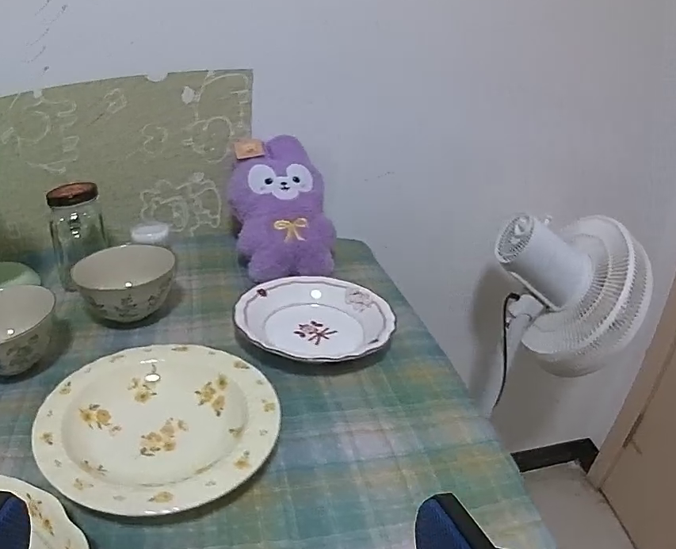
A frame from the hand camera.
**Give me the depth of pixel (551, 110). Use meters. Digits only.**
0.825

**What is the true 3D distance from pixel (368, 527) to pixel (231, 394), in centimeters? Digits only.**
16.6

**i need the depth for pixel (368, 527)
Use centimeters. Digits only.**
32.2

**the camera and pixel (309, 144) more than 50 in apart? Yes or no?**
no

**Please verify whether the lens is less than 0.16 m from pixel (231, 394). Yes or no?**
no

